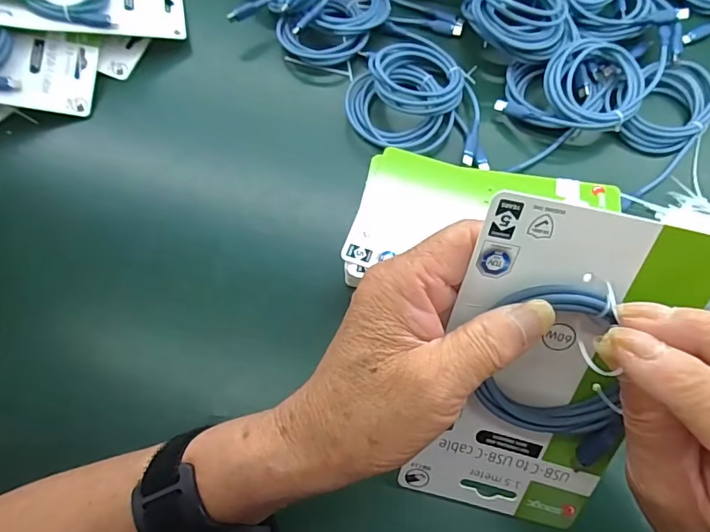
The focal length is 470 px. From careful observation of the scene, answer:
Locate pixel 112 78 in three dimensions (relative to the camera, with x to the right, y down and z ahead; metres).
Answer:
(-0.227, -0.175, 0.443)

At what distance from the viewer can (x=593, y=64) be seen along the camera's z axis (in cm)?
41.5

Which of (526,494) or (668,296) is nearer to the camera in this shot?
(668,296)

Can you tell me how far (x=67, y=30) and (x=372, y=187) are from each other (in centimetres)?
31.0

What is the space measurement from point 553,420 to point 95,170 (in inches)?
16.20

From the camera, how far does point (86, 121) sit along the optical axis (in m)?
0.426

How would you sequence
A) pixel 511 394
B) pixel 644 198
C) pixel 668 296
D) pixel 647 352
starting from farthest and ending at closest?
1. pixel 644 198
2. pixel 511 394
3. pixel 668 296
4. pixel 647 352

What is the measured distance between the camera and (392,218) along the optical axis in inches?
13.50

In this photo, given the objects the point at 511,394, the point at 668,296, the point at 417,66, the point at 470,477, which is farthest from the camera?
the point at 417,66

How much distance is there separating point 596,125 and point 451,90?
0.121 metres

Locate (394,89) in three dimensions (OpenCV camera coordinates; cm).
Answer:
(3.4, -15.1, 41.0)

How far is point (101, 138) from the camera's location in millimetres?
426

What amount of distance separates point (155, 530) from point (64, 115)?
37.0cm

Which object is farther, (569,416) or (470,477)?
(470,477)

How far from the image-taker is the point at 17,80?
412 millimetres

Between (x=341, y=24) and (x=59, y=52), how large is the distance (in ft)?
0.844

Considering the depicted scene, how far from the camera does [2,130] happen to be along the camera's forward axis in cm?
42.7

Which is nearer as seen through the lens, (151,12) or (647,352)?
(647,352)

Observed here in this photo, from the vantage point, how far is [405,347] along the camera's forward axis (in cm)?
19.5

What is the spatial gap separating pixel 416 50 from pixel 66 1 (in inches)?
12.24

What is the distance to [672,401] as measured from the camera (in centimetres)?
14.9

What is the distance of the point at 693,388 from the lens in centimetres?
14.6

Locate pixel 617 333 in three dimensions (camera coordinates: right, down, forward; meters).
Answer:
(0.092, 0.024, 0.167)
